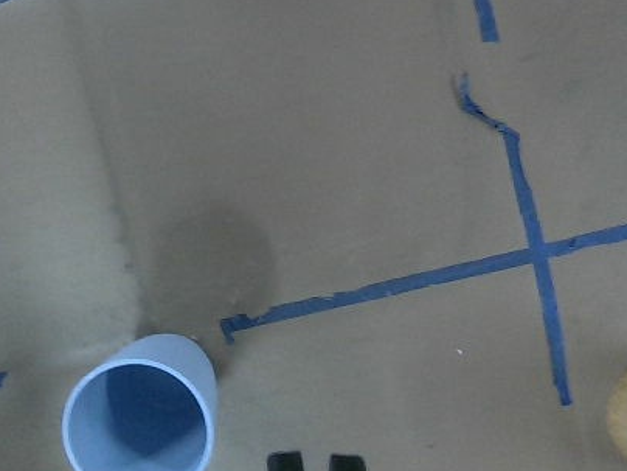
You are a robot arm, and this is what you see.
estimated depth of pixel [410, 204]: 46 centimeters.
pixel [207, 268] depth value: 46 centimeters.
Euclidean distance pixel [53, 305] to pixel [486, 38]: 32 centimeters.
measured depth of pixel [486, 38]: 44 centimeters.
